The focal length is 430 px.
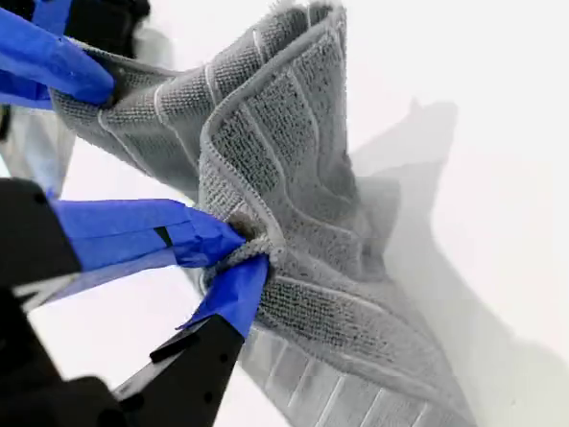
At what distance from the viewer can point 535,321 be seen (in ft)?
0.660

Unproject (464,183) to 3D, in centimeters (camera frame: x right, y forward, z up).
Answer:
(9.4, 22.5, 1.6)

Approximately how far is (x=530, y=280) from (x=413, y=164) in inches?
3.31

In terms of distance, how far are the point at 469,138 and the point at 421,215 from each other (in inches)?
1.86

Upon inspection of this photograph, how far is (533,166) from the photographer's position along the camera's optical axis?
204mm

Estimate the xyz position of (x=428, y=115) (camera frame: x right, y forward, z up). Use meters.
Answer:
(0.080, 0.240, 0.055)

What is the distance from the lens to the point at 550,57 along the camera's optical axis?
0.203m

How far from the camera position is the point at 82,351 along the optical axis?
48.9 centimetres

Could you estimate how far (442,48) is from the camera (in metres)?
0.237

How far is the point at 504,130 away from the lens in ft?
0.700

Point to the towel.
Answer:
(301, 169)

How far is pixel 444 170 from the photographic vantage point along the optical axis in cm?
23.2

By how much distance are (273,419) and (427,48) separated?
26.0 cm

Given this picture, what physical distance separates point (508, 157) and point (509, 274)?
5.7cm

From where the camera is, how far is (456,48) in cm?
23.2
